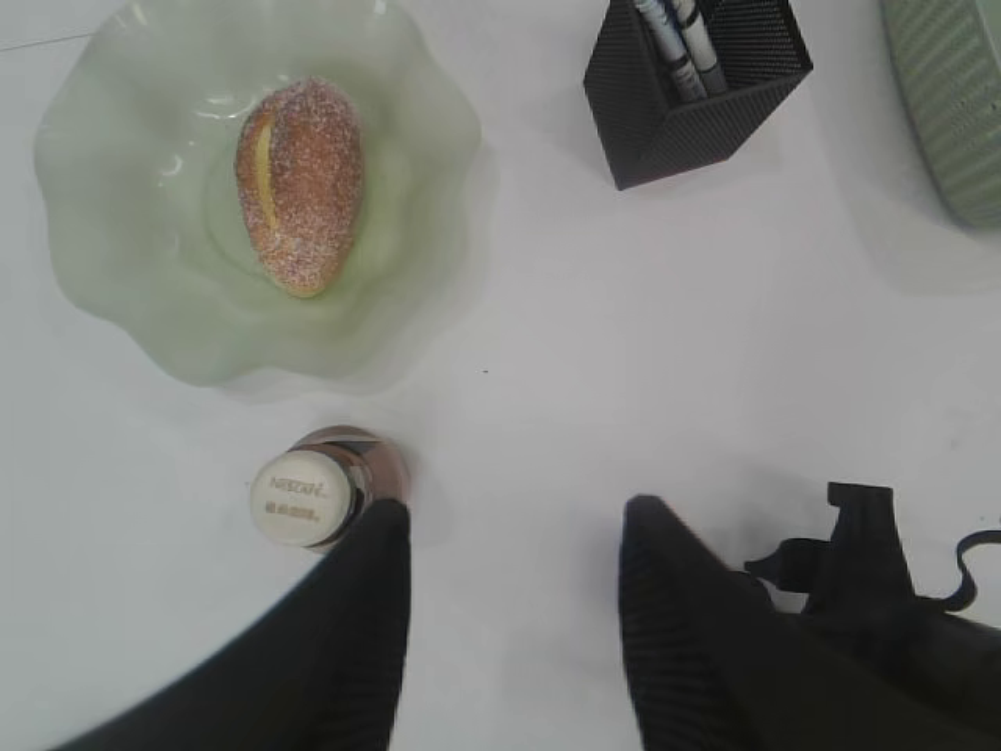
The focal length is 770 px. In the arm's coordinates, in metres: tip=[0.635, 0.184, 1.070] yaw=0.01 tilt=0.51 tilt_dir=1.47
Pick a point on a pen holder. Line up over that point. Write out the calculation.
Pen holder: pixel (654, 133)
Going straight down, the gripper lands at: (471, 486)
Gap right in the picture ≈ 0.084 m
Gap up in the picture ≈ 0.171 m
Picture right, in the arm's axes = (cos(yaw), sin(yaw)) = (cos(0.01), sin(0.01)) = (1.000, 0.010)
Picture up, in the arm's axes = (-sin(yaw), cos(yaw)) = (-0.010, 1.000)
Move = gap right · picture right + gap up · picture up = 0.084 · (1.000, 0.010) + 0.171 · (-0.010, 1.000) = (0.082, 0.172) m
New position = tip + move = (0.635, 0.184) + (0.082, 0.172) = (0.717, 0.356) m
Length of the move = √(0.082² + 0.172²) = 0.191 m
Already lined up (within 0.02 m)? 0.191 ≥ 0.02, so no
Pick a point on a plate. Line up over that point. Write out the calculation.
Plate: pixel (154, 257)
Going straight down, the gripper lands at: (471, 486)
Gap right in the picture ≈ -0.172 m
Gap up in the picture ≈ 0.120 m
Picture right, in the arm's axes = (cos(yaw), sin(yaw)) = (cos(0.01), sin(0.01)) = (1.000, 0.010)
Picture up, in the arm's axes = (-sin(yaw), cos(yaw)) = (-0.010, 1.000)
Move = gap right · picture right + gap up · picture up = -0.172 · (1.000, 0.010) + 0.120 · (-0.010, 1.000) = (-0.173, 0.118) m
New position = tip + move = (0.635, 0.184) + (-0.173, 0.118) = (0.462, 0.302) m
Length of the move = √((-0.173)² + 0.118²) = 0.209 m
Already lined up (within 0.02 m)? 0.209 ≥ 0.02, so no
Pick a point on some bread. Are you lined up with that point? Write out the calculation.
Bread: pixel (301, 165)
Going straight down, the gripper lands at: (471, 486)
Gap right in the picture ≈ -0.087 m
Gap up in the picture ≈ 0.156 m
Picture right, in the arm's axes = (cos(yaw), sin(yaw)) = (cos(0.01), sin(0.01)) = (1.000, 0.010)
Picture up, in the arm's axes = (-sin(yaw), cos(yaw)) = (-0.010, 1.000)
Move = gap right · picture right + gap up · picture up = -0.087 · (1.000, 0.010) + 0.156 · (-0.010, 1.000) = (-0.089, 0.155) m
New position = tip + move = (0.635, 0.184) + (-0.089, 0.155) = (0.546, 0.339) m
Length of the move = √((-0.089)² + 0.155²) = 0.179 m
Lined up (within 0.02 m)? 0.179 ≥ 0.02, so no
